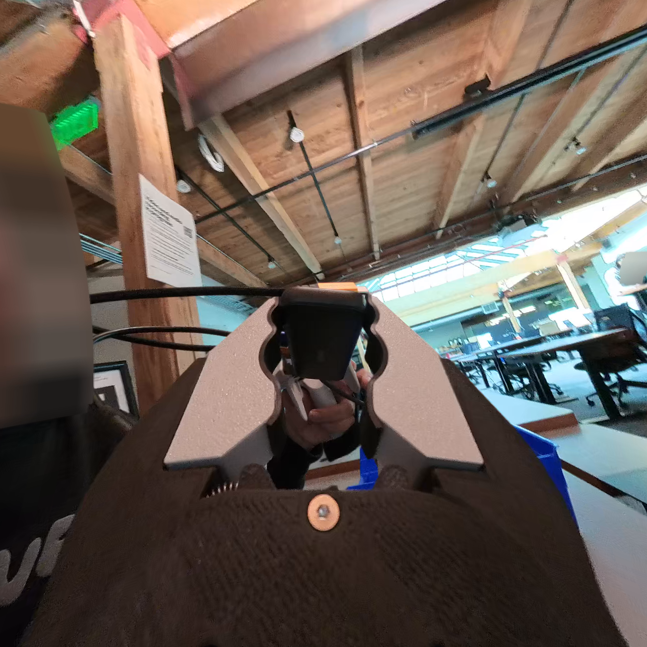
### Which is closer to the camera if you compare point column 594, row 160 and point column 18, row 62?
Point column 18, row 62.

### Guess how far point column 151, row 77 is from the lens. A rough figure will do.
Around 1.3 metres.

### Camera distance of point column 69, row 140? A rough figure will do.
Around 1.7 metres.

### What's the z-distance of point column 488, row 356 from the camera? A rough figure will do.
Around 4.2 metres.

### Depth-wise, point column 583, row 54 or point column 494, row 611: which comes first?
Point column 494, row 611.

### How distant is point column 583, row 54 from point column 69, row 140? A rough figure will do.
Around 4.0 metres.

### Distance, point column 594, row 160 to point column 18, row 62? A rough figure will do.
Around 6.8 metres.

### Estimate how far point column 488, row 356 lies from point column 494, row 611 in the physical scene. A rough figure will do.
Around 4.9 metres.

